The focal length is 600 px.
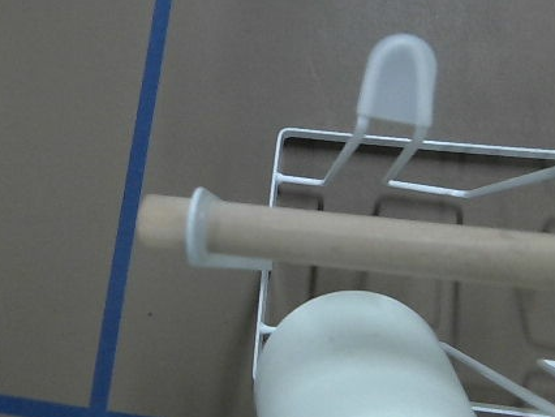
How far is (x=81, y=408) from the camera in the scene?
32.4cm

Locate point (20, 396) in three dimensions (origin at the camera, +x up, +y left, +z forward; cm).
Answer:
(-10.1, 13.8, 32.8)

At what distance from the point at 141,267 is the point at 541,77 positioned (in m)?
0.238

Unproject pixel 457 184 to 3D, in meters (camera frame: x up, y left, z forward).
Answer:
(0.013, -0.095, 0.314)

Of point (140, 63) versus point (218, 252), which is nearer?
point (218, 252)

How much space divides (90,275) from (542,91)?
10.35 inches

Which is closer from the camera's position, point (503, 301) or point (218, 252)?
point (218, 252)

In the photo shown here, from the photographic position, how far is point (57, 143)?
0.344 metres

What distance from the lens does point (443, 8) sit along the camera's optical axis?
0.328m

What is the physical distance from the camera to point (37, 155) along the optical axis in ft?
1.130

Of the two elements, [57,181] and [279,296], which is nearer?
[279,296]

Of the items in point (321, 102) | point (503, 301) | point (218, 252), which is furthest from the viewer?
point (321, 102)

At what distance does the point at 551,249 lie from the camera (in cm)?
13.9

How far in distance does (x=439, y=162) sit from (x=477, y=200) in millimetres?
27

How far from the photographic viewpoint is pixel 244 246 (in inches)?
5.85

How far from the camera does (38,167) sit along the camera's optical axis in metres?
0.344

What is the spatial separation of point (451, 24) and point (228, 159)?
0.144m

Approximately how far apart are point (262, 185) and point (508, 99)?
0.458ft

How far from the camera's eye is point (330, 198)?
32.1cm

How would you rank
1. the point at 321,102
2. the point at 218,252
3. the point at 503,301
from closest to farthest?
the point at 218,252 → the point at 503,301 → the point at 321,102

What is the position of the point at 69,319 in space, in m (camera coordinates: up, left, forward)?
(-0.060, 0.113, 0.330)

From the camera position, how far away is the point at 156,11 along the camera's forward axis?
13.67 inches

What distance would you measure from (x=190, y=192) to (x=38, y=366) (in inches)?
4.89
